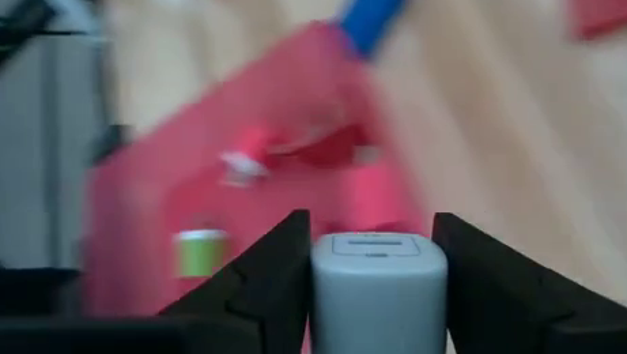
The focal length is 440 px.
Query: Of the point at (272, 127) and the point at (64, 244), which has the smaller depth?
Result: the point at (272, 127)
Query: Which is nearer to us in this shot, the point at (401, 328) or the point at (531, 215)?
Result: the point at (401, 328)
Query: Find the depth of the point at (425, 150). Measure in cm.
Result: 29.5 centimetres
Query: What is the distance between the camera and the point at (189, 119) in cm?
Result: 34.5 centimetres
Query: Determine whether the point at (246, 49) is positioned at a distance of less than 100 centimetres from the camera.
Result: yes
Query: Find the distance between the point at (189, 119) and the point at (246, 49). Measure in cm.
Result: 10.3 centimetres
